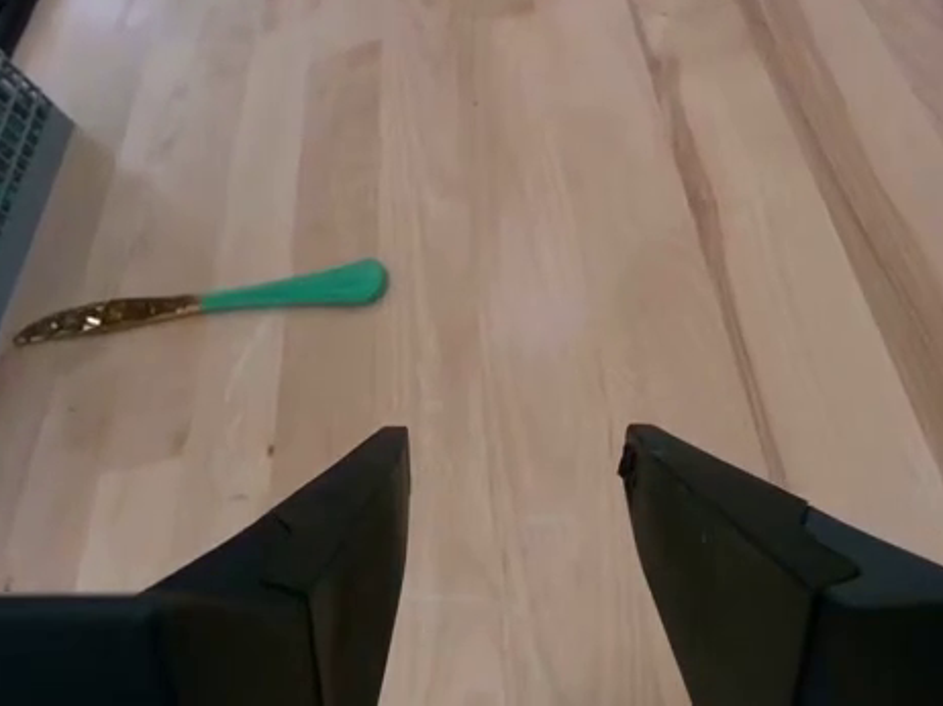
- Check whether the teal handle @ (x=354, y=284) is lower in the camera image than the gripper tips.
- no
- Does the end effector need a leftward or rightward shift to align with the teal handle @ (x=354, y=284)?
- left
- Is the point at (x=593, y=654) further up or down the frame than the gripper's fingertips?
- down
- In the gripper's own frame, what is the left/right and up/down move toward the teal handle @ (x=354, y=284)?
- 5.9 cm left, 2.1 cm down
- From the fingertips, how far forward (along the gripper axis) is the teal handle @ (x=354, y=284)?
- around 19.7 cm
